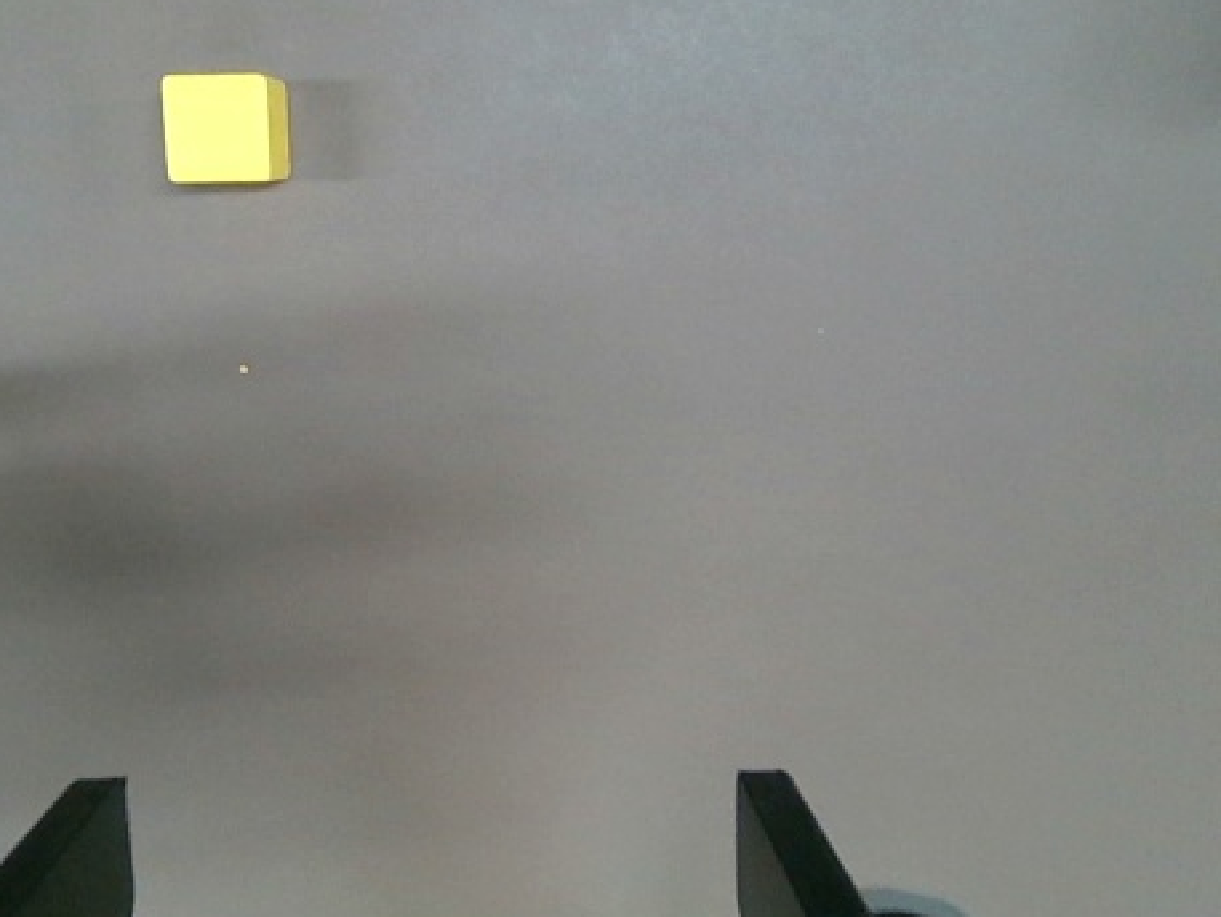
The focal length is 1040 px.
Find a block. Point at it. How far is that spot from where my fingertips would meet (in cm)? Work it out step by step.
Where the fingertips would meet: at (434, 792), depth ≈ 16.4 cm
Block: at (225, 129), depth ≈ 48.3 cm
Ahead = object depth - fingertip depth = 48.3 - 16.4 = 31.9 cm
Right of the fingertips ≈ -11.9 cm
Down from the fingertips ≈ -19.5 cm
Total distance = sqrt(ahead^2 + right^2 + down^2) = sqrt(31.9^2 + (-11.9)^2 + (-19.5)^2) = 39.2 cm
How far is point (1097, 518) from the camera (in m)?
0.578
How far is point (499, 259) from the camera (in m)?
0.549
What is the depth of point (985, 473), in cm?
57.3
